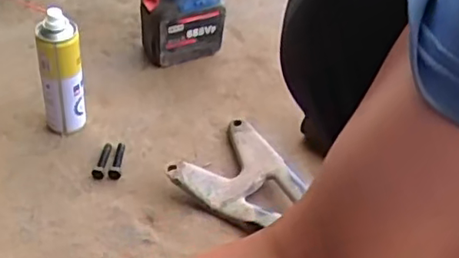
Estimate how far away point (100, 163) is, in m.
0.736
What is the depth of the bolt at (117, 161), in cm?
73.9
